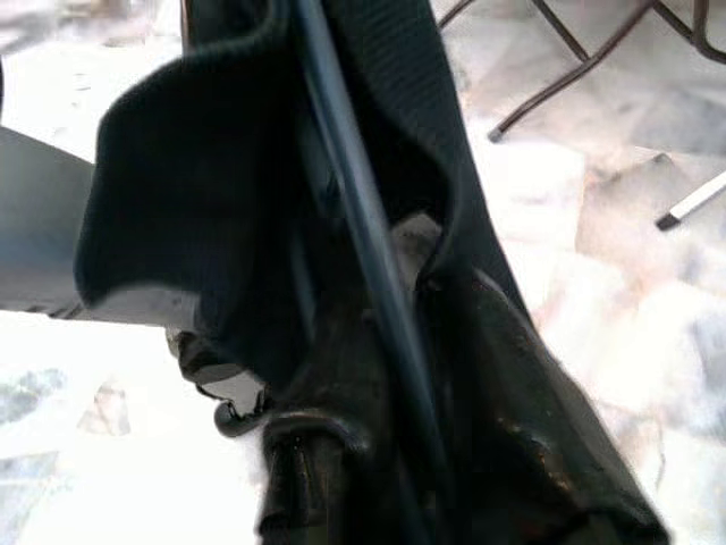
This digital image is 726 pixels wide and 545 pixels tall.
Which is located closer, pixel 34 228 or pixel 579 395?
pixel 579 395

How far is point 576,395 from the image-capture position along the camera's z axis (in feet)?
0.197

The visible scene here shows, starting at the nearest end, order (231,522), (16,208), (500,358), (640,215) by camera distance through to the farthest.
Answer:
(500,358) → (16,208) → (231,522) → (640,215)

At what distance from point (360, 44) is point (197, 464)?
761 millimetres

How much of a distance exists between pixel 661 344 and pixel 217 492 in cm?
75.1

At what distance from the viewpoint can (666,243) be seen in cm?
84.8

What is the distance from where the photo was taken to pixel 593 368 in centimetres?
74.4

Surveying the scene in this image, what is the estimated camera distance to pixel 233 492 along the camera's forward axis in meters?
0.678

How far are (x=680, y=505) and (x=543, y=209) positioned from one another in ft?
1.740

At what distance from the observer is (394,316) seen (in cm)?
6.7

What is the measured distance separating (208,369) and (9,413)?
619 millimetres

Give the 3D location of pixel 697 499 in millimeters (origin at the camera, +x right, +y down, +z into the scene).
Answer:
(475, 326, 645)

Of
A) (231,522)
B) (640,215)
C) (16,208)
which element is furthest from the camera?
(640,215)

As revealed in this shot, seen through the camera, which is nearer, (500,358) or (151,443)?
(500,358)

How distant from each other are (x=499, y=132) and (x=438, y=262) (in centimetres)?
99.5

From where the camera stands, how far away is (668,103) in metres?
1.020

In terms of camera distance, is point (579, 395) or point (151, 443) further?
point (151, 443)

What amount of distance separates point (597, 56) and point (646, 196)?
293 millimetres

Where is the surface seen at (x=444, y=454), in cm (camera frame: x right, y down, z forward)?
(1.1, 2.6, 6.3)

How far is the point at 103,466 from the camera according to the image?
2.346 ft

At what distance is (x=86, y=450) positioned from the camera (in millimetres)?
730

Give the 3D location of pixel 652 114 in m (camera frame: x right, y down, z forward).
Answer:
(0.647, -0.345, 1.008)

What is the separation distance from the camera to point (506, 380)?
5.8cm
